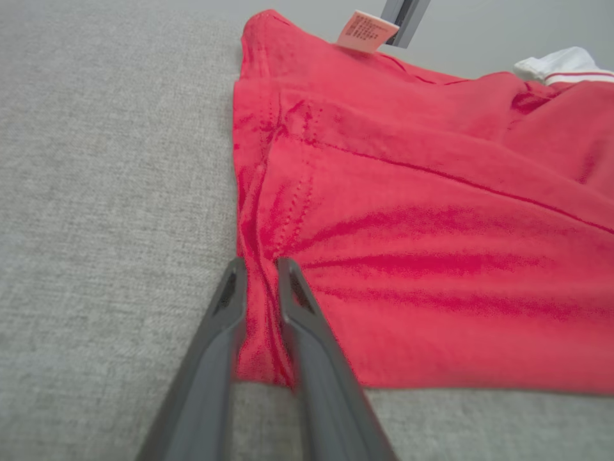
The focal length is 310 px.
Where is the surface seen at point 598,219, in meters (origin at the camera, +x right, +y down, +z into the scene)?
(0.116, -0.004, 0.134)

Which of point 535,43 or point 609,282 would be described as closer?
point 609,282

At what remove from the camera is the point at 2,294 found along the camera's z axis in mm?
74

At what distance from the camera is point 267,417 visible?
0.076 meters

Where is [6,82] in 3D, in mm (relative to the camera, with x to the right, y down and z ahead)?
(-134, -67, 124)

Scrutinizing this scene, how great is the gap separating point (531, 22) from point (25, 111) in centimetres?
76.2

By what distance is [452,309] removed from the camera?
0.107 metres

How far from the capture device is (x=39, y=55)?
14.4 cm

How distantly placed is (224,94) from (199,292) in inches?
4.30

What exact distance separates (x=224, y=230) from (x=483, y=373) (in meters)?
0.092

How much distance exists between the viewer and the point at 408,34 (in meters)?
0.596

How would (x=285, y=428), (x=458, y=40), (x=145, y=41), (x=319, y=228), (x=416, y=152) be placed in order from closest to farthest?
(x=285, y=428), (x=319, y=228), (x=416, y=152), (x=145, y=41), (x=458, y=40)

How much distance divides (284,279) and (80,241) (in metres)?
0.064

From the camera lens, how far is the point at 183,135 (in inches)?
5.06

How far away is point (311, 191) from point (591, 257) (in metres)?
0.112

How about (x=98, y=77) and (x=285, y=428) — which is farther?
(x=98, y=77)

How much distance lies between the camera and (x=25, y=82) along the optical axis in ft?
0.416

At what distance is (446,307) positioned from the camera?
107mm

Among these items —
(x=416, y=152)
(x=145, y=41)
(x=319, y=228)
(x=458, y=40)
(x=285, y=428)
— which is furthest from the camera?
(x=458, y=40)

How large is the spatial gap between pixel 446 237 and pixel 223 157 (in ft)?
0.296

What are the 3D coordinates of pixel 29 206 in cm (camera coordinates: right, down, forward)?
(-9.0, -0.8, 9.1)

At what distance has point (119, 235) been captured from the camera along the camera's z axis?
0.093 meters
